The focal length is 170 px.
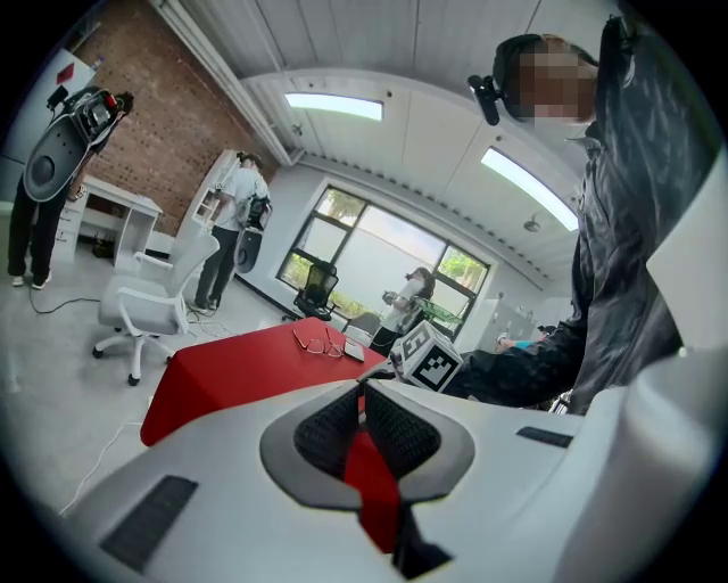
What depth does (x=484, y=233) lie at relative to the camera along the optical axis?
252.5 cm

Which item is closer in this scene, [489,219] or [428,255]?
[489,219]

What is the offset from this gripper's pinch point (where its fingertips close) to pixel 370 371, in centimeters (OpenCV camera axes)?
(0.6, 10.5, 21.7)

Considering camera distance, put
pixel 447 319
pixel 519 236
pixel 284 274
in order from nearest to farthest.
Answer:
pixel 447 319 → pixel 519 236 → pixel 284 274

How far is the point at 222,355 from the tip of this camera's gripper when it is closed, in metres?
0.294

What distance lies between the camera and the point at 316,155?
9.221 feet

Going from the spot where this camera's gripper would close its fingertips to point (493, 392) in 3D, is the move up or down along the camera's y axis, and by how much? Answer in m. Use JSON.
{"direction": "down", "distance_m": 0.114}

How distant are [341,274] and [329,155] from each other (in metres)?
2.289

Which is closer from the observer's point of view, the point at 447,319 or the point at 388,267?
the point at 447,319

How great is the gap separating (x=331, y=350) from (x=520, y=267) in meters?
3.557

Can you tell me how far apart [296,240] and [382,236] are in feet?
5.601

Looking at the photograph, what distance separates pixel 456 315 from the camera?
293.3 centimetres

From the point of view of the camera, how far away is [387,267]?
10.104ft

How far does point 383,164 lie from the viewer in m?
2.351

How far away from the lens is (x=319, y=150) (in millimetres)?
2641

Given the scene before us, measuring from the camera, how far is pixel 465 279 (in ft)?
9.568

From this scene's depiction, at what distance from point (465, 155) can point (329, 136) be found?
206.2cm

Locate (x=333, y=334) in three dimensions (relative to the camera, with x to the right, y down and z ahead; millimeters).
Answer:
(-119, 168, 684)

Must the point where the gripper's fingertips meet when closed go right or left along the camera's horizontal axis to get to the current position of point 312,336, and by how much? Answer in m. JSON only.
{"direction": "left", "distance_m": 0.176}

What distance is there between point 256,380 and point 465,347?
2.898 metres

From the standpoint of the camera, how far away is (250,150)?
223.3 centimetres

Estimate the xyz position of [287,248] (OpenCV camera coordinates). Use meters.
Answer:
(-1.446, -0.845, 3.078)

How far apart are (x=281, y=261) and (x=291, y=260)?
0.275m

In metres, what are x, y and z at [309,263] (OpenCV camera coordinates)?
(-1.044, -0.580, 3.280)

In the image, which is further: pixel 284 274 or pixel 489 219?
pixel 284 274

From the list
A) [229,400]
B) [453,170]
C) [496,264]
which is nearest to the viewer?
[229,400]

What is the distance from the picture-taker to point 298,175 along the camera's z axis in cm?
299.5
